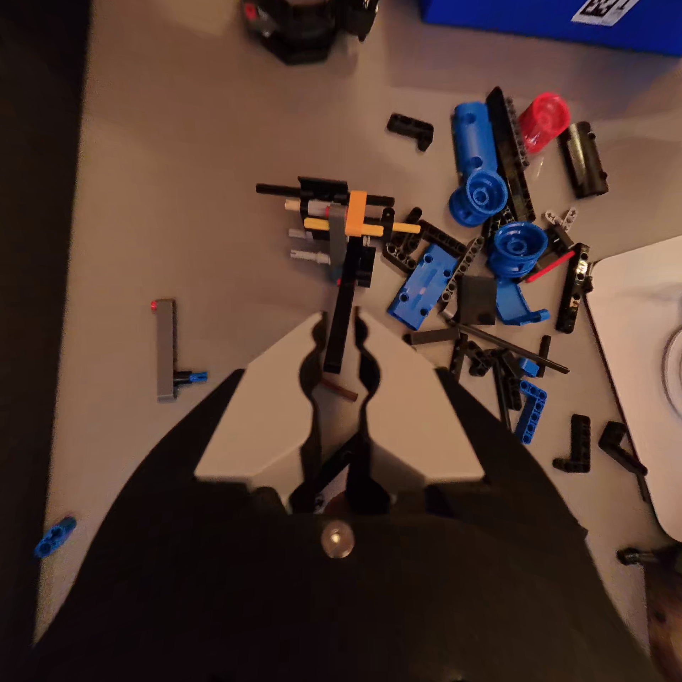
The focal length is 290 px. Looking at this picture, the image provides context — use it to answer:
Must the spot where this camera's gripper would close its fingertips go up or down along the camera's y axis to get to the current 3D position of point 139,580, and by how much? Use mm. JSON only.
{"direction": "down", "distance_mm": 52}

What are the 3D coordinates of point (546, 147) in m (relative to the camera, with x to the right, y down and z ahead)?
(0.161, -0.151, 0.224)

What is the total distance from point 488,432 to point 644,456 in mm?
247

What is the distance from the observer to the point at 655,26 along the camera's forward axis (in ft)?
0.749

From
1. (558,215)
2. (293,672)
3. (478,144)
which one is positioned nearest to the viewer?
(293,672)

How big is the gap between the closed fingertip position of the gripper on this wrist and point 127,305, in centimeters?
11.9

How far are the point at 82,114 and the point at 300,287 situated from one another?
15.3 centimetres

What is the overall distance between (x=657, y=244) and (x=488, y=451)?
29.7 cm

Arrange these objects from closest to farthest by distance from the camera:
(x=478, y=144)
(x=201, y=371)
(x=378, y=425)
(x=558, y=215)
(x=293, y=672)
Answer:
(x=293, y=672) < (x=378, y=425) < (x=201, y=371) < (x=478, y=144) < (x=558, y=215)

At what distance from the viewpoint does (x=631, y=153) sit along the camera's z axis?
0.241m

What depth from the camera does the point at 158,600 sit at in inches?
1.67

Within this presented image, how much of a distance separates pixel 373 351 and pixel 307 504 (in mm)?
115

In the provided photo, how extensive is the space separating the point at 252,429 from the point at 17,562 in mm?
159

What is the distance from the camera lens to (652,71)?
25.3 centimetres

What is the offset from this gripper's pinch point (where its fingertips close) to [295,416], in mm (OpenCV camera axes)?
(-13, 35, -75)

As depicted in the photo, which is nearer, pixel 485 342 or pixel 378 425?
pixel 378 425

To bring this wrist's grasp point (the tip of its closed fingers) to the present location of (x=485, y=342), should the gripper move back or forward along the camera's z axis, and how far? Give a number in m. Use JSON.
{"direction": "forward", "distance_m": 0.049}

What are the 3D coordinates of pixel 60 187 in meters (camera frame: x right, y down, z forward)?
(-0.147, -0.080, 0.150)

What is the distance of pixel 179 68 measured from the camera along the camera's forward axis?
0.173m

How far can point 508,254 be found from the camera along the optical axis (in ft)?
0.596

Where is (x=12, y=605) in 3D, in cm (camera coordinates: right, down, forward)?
(-14.9, 12.0, 13.0)

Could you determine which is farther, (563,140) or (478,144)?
(563,140)

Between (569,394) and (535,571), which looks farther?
(569,394)

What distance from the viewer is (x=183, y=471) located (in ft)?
0.209

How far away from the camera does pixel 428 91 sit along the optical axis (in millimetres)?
207

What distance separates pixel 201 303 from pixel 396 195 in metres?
0.146

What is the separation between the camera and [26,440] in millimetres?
135
